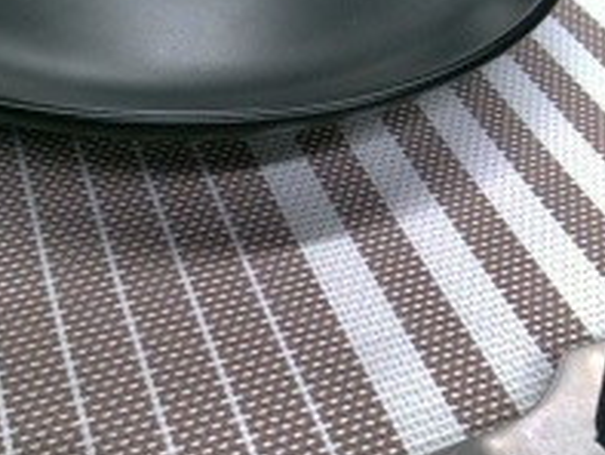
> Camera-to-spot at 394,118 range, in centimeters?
16.7 centimeters
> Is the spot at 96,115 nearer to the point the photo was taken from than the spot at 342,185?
yes
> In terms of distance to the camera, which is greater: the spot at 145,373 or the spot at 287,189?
the spot at 287,189
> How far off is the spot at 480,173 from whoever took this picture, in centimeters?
15.9 centimeters
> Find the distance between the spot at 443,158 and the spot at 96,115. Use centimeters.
8.2 centimeters
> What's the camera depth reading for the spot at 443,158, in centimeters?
16.1 centimeters
